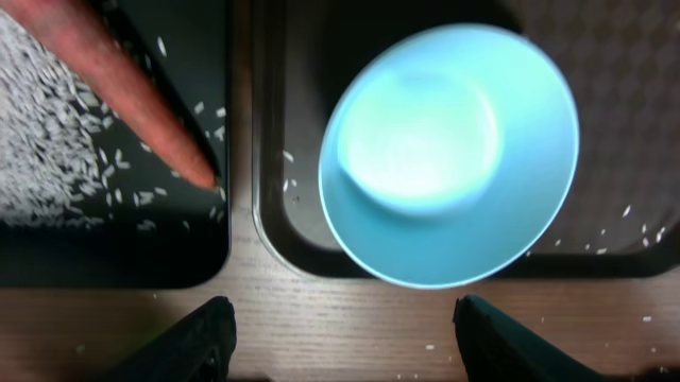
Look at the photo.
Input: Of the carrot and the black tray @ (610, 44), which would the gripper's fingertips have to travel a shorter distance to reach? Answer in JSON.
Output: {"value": "carrot"}
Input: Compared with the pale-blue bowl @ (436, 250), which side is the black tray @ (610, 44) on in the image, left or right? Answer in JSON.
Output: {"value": "right"}
